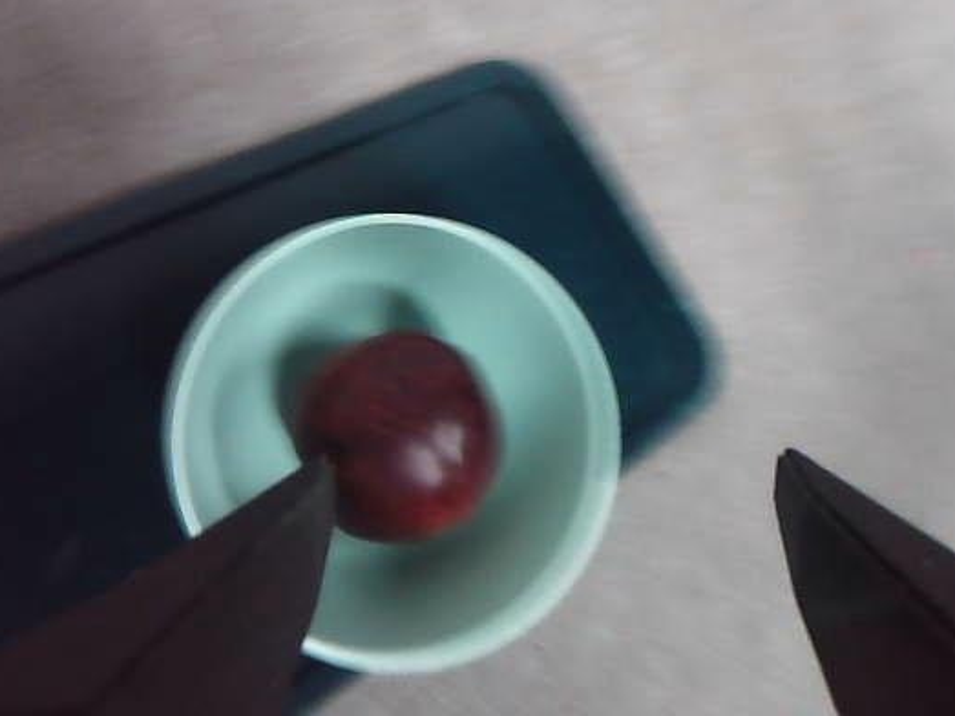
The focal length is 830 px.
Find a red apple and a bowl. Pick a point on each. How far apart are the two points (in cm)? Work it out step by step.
Red apple: at (395, 410), depth ~ 23.0 cm
Bowl: at (550, 486), depth ~ 25.5 cm
Gap in the image plane ~ 5.1 cm
Depth gap = 25.5 - 23.0 = 2.5 cm
Straight-line distance = sqrt(gap in the image plane**2 + depth gap**2) = sqrt(5.1**2 + 2.5**2) = 5.7 cm
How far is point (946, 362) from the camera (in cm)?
39.3
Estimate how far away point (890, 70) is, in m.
0.438
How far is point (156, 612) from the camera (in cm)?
8.1
